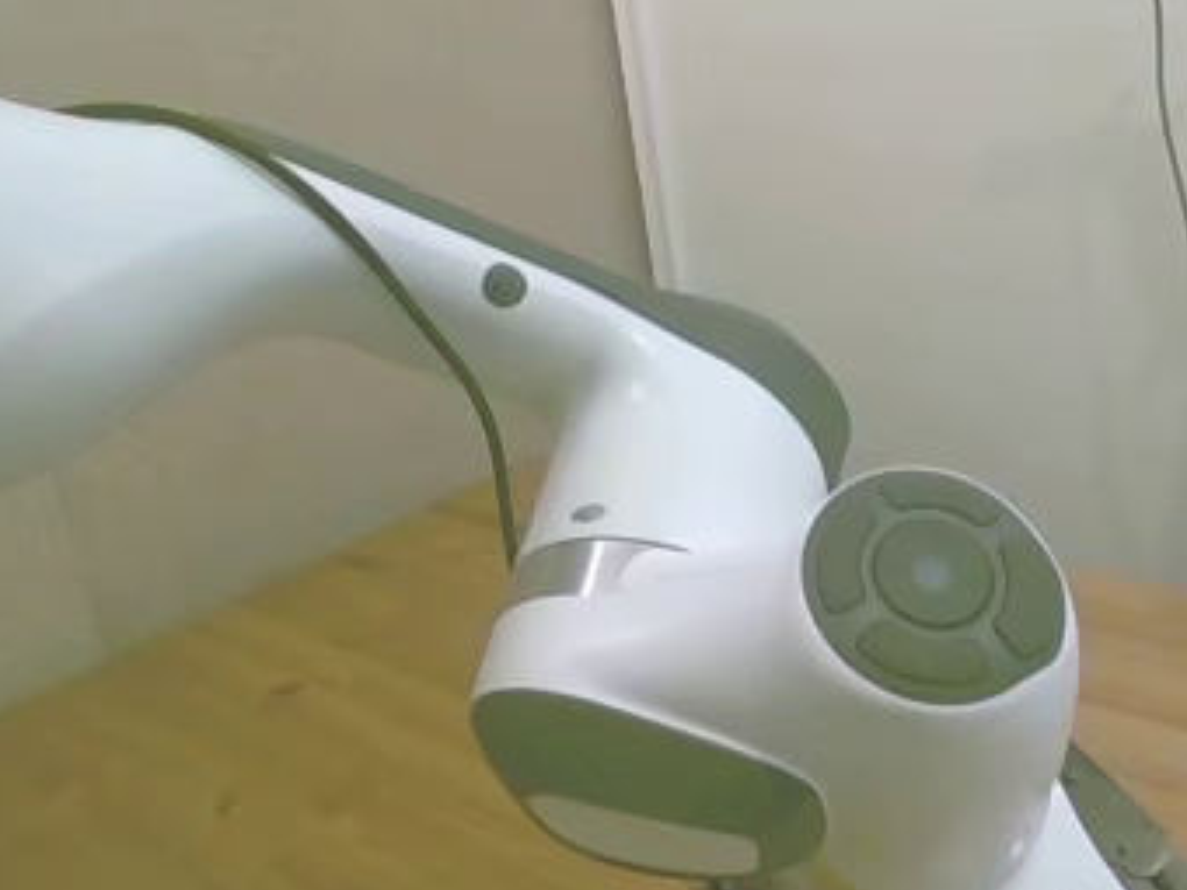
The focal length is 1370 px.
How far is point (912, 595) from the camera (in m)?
0.352
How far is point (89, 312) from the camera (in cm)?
33.2
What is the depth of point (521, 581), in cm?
41.6
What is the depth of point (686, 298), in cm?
46.0
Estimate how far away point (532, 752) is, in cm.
38.2
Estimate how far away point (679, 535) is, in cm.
40.6
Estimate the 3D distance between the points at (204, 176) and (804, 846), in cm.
25.3
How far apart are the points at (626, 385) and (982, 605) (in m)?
0.145
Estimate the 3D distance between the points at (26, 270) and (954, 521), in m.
0.240
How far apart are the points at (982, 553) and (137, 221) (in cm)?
23.6
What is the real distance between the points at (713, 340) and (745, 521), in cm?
6.6
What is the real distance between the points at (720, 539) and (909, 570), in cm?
7.3
